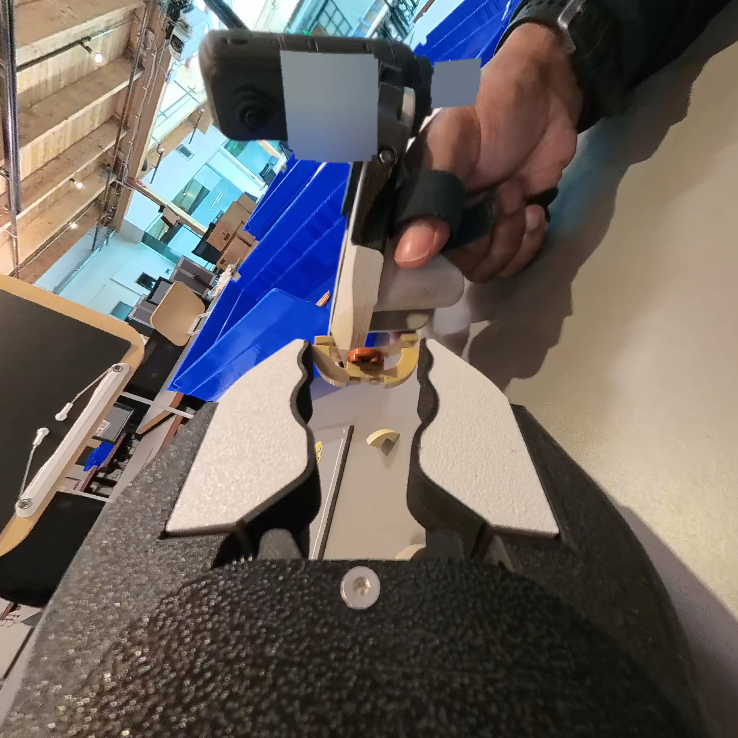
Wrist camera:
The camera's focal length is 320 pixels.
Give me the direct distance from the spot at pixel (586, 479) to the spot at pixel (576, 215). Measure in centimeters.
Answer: It comes to 18.8 cm.
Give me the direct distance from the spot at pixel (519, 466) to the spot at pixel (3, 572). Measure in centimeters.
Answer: It comes to 314.6 cm.
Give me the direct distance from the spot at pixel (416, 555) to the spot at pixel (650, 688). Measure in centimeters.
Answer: It comes to 12.2 cm.
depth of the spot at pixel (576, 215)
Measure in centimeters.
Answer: Close to 19.5 cm.
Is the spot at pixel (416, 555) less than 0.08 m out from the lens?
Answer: No
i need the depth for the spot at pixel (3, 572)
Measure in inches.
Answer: 75.3 in from the camera.
